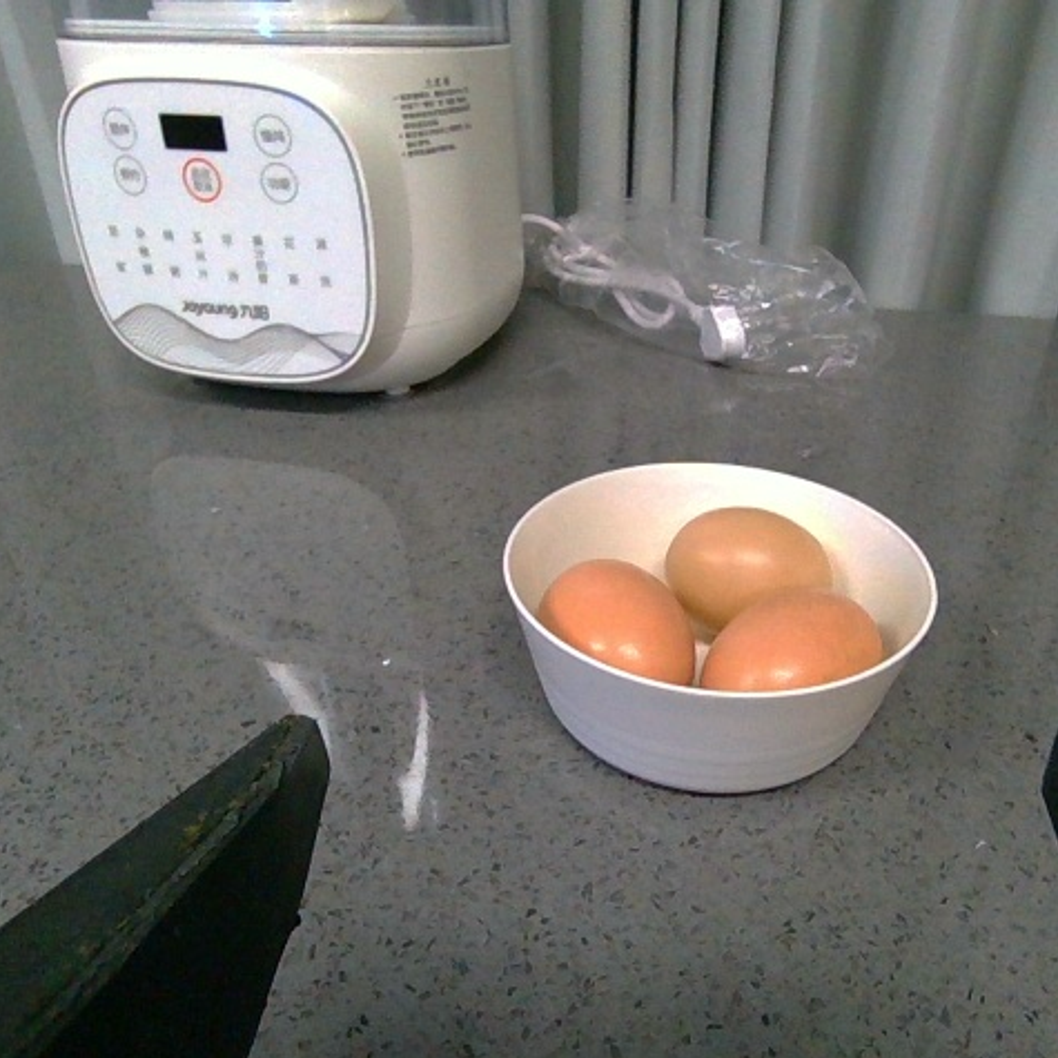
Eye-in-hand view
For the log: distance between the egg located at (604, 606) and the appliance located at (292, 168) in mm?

261

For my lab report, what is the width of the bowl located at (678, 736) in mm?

106

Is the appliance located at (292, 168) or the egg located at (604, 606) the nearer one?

egg

